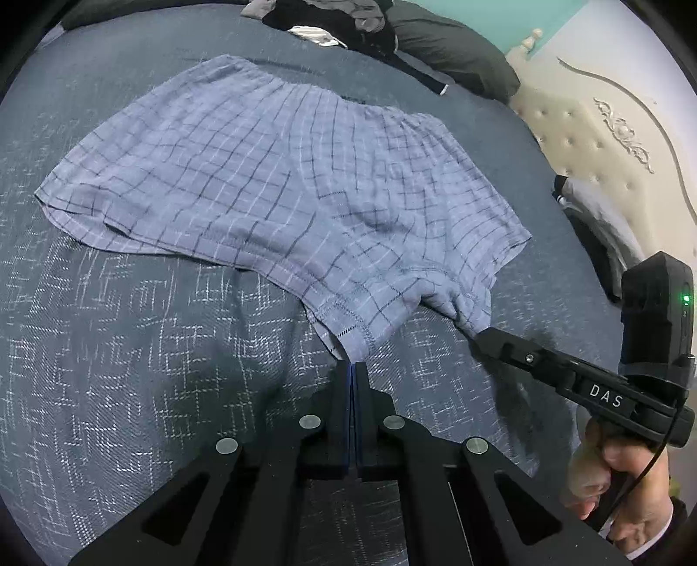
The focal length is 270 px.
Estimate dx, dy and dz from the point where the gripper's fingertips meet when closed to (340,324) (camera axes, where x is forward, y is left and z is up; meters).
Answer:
(0.007, 0.005, 0.021)

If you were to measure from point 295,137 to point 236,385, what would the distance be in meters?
0.176

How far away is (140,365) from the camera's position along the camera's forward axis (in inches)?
3.37

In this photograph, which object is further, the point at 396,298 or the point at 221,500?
the point at 396,298

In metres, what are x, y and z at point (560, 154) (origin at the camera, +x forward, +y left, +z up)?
(0.716, -0.845, 0.576)

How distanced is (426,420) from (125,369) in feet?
0.501

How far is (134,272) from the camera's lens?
0.333 ft

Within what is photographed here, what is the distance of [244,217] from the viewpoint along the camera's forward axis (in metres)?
0.135

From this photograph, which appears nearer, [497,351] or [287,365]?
[287,365]

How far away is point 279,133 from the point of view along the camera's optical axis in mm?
170

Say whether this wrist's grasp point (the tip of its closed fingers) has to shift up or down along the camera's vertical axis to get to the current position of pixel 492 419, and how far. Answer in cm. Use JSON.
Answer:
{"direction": "down", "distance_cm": 4.9}

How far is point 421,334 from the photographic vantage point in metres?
0.161

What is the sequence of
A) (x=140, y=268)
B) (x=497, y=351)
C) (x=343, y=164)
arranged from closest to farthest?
(x=140, y=268) < (x=497, y=351) < (x=343, y=164)

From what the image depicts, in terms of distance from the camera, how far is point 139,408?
0.076 meters

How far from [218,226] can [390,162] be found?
0.541 feet

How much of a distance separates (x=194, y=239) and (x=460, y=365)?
17.5 centimetres

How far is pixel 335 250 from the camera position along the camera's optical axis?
14.9 centimetres

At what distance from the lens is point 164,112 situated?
135mm

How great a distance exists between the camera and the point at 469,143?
386mm

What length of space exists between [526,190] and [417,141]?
35.6cm

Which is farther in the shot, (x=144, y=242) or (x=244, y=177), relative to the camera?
(x=244, y=177)

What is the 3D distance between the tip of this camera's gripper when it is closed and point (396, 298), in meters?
0.046

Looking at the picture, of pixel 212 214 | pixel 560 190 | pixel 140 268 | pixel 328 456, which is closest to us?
pixel 328 456

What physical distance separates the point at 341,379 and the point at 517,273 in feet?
0.850

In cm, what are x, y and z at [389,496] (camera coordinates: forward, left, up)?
(10.4, -1.9, -9.8)

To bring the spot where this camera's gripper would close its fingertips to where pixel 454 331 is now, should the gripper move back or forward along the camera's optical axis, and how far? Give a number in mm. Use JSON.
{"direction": "forward", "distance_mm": 43}

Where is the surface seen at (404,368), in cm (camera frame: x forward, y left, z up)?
(14.5, -3.0, -4.0)
